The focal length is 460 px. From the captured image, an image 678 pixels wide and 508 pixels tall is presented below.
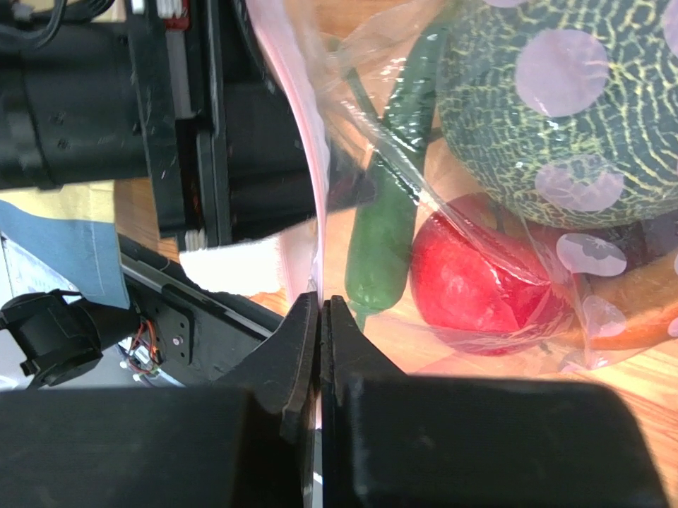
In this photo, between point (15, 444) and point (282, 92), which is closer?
point (15, 444)

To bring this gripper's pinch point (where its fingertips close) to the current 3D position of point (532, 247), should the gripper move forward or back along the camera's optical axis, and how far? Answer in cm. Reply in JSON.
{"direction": "forward", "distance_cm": 3.6}

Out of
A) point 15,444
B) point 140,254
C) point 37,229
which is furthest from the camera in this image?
point 140,254

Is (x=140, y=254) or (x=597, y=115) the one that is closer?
(x=597, y=115)

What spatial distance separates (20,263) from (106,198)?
393 millimetres

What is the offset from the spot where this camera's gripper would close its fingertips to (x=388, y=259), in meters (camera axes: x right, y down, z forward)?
(0.030, -0.014, 0.060)

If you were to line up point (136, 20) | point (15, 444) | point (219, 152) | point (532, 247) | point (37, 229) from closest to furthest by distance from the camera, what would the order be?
point (15, 444) < point (136, 20) < point (219, 152) < point (532, 247) < point (37, 229)

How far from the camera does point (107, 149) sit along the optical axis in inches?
5.93

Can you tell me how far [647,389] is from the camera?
275 mm

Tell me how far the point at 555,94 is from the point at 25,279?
753 millimetres

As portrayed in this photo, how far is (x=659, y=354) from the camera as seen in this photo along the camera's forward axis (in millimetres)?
265

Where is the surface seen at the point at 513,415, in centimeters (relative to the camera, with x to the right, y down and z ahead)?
(1.2, 1.1, 3.3)

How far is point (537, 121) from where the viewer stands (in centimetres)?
15.7

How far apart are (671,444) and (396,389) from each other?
0.33 m

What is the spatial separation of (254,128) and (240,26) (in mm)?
35

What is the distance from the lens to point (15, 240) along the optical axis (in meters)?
0.40

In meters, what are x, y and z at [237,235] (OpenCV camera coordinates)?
(-0.041, -0.007, 0.180)

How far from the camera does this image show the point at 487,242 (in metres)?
0.19

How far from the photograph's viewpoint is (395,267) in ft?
0.69

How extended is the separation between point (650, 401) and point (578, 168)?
0.648 feet

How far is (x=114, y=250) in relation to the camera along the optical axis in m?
0.40

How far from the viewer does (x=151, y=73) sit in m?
0.13

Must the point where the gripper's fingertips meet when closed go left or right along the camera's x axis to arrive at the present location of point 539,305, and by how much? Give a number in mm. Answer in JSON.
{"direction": "right", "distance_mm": 91}

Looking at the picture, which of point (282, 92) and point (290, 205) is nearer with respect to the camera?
point (282, 92)

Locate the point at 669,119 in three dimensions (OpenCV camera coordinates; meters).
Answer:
(0.099, -0.040, 0.139)

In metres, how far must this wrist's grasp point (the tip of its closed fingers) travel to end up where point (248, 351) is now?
0.33

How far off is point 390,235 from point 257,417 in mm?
171
